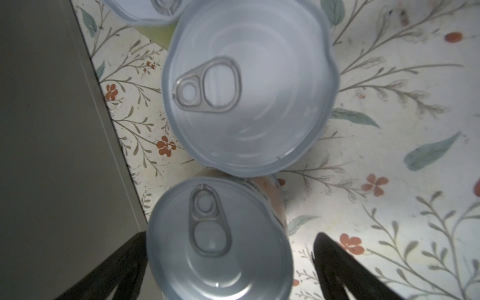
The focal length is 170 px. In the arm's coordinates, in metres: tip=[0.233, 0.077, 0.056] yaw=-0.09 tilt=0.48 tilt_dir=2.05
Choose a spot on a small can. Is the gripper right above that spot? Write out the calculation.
Small can: at (219, 251)
Going straight down, the gripper lands at: (229, 242)
Offset right in the image ≈ -0.001 m
Offset up in the image ≈ 0.003 m
Image right, in the arm's axes = (cos(yaw), sin(yaw)) = (cos(-0.09), sin(-0.09)) = (0.996, -0.090)
Image up, in the arm's axes = (-sin(yaw), cos(yaw)) = (0.090, 0.996)
Move = offset right * image right + offset up * image up = -0.001 * (0.996, -0.090) + 0.003 * (0.090, 0.996) = (-0.001, 0.003) m
Goal = tip + move = (0.233, 0.077) + (-0.001, 0.003) = (0.232, 0.080) m
Distance to move = sqrt((-0.001)^2 + 0.003^2) = 0.003 m
Lined up (within 0.02 m)? 0.003 < 0.02, so yes
